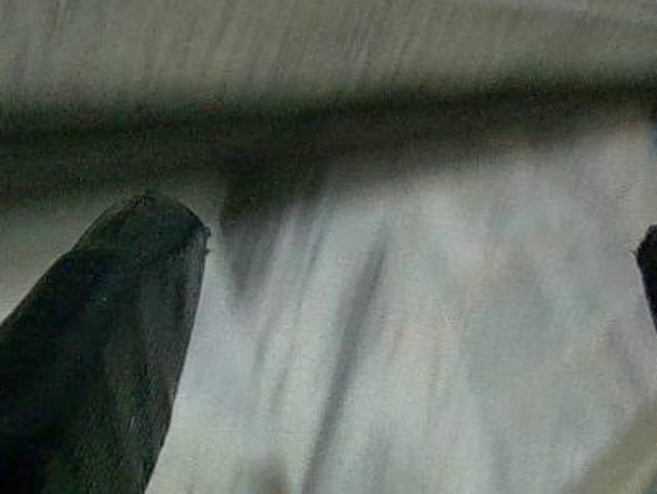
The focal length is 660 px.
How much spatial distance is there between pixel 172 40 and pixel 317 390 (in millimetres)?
463

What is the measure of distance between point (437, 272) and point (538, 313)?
0.202m

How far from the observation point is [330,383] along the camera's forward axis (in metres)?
0.734

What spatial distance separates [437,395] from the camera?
2.659 feet

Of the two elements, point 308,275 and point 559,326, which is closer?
point 308,275

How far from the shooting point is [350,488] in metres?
0.707

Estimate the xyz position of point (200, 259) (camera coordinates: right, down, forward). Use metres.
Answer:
(-0.019, 0.002, 0.101)

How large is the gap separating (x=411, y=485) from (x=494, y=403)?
6.78 inches

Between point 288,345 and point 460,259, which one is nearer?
point 288,345

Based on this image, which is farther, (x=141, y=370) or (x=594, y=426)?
(x=594, y=426)

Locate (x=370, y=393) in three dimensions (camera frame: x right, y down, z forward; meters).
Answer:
(0.048, 0.163, 0.758)

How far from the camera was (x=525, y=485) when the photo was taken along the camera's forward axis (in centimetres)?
85.1

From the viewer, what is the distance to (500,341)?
896mm

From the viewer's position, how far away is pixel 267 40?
395 mm

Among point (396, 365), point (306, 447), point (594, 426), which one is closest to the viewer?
point (306, 447)

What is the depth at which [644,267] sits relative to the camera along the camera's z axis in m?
0.102

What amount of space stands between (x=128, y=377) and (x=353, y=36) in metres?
0.404

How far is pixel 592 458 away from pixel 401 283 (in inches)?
15.70

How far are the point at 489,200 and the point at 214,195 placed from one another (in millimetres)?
432

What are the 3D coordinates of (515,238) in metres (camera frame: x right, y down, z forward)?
(0.279, -0.014, 0.978)

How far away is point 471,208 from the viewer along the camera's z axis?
93.2cm

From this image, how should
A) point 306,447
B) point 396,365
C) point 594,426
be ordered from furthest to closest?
1. point 594,426
2. point 396,365
3. point 306,447

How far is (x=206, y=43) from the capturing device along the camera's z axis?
36.8 cm
